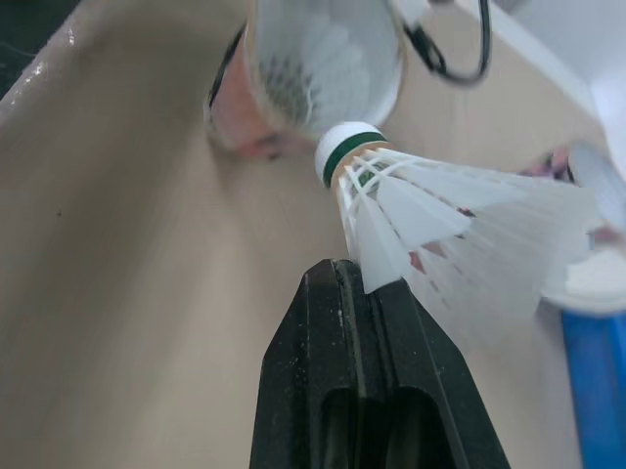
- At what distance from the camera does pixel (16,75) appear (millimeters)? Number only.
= 216
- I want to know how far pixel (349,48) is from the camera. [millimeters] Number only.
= 176
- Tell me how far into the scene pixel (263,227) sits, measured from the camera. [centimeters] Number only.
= 25.6
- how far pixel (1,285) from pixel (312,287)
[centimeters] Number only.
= 17.5
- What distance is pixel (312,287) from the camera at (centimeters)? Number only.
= 7.1
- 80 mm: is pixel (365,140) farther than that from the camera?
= Yep
